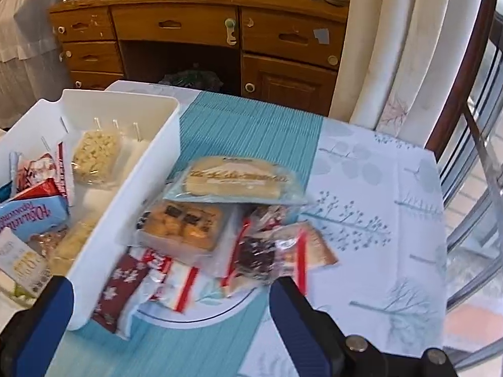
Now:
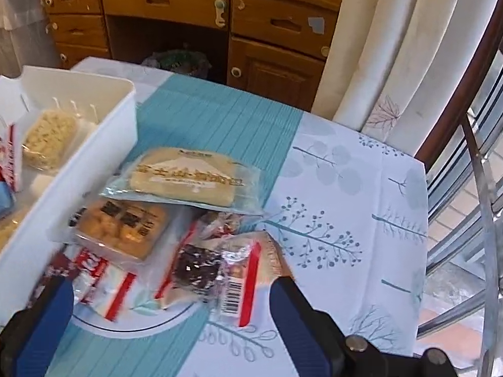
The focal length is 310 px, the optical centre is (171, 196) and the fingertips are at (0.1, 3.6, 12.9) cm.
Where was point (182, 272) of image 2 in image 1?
[244, 260]
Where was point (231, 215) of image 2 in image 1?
[279, 207]
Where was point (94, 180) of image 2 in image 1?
[151, 188]
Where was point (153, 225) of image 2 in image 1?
[212, 223]
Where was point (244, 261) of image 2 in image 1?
[294, 247]
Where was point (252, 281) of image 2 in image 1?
[303, 264]
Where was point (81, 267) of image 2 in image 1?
[148, 266]
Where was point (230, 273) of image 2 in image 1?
[283, 259]
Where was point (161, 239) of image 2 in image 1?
[222, 234]
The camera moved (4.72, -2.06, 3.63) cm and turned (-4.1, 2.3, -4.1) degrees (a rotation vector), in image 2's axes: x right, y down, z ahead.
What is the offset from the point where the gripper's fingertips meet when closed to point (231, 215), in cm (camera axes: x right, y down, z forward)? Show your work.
In image 1: (279, 207)
Lens distortion: too large to triangulate
Depth ~ 28.8 cm
Right of the camera = (x - centre x) * depth / focal length = (231 - 171) * 28.8 / 310 = 5.6 cm
Down from the camera = (y - centre y) * depth / focal length = (215 - 196) * 28.8 / 310 = 1.8 cm
Offset = (right, down, depth) - fingertips = (5.6, 1.8, 28.8) - (0.1, 3.6, 12.9) = (5.5, -1.8, 15.9) cm
Between the fingers? no
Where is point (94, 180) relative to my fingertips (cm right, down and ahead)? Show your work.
In image 1: (151, 188)
Lens distortion: small
Corrected for the turn = (151, 188) rotated by (4.1, -2.3, 4.1) degrees = (140, 164)
Disparity in x = 140 - 94 = 46 px
Pixels from centre = 140 - 171 = -31 px
Depth = (focal length * move right - pixels from centre * move ahead) / disparity = (310 * 4.72 - (-31) * 3.63) / 46 = (1463.2 - (-112.53)) / 46 = 1575.73 / 46 = 34.3 cm
Right of the camera ~ -8.8 cm
Down from the camera ~ -1.8 cm
Offset = (right, down, depth) - fingertips = (-8.8, -1.8, 34.3) - (0.1, 3.6, 12.9) = (-8.9, -5.4, 21.4) cm
Between the fingers? no
